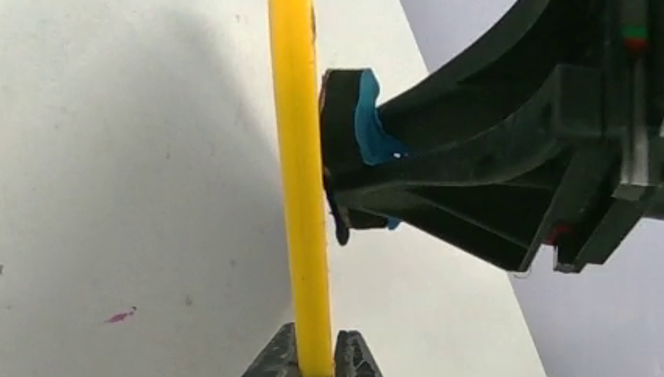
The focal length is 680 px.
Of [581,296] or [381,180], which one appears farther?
[581,296]

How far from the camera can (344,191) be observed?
0.259m

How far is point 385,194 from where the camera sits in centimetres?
25.6

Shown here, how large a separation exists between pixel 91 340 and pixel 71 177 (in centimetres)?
7.2

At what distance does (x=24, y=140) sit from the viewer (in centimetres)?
28.1

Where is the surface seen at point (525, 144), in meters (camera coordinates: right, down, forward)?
(0.056, -0.012, 0.195)

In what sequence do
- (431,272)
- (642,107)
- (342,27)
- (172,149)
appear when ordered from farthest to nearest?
1. (342,27)
2. (431,272)
3. (172,149)
4. (642,107)

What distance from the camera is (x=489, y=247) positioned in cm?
25.4

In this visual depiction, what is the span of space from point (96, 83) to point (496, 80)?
192 mm

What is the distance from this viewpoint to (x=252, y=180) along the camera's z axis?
40.4cm

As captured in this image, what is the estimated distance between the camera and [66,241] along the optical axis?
0.907ft

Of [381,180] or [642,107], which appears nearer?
[642,107]

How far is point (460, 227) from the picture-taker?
10.02 inches

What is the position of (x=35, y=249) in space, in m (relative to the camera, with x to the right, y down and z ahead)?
(-0.115, 0.024, 0.263)

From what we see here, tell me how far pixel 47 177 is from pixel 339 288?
0.677 ft

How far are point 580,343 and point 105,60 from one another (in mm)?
595

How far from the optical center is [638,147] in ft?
0.574

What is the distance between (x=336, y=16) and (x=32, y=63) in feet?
1.141

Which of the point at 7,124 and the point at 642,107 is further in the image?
the point at 7,124

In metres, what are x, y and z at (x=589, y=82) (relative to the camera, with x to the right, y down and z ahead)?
(0.068, -0.028, 0.180)

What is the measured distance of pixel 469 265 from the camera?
2.110 feet

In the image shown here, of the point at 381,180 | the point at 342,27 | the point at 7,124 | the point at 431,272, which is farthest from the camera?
the point at 342,27
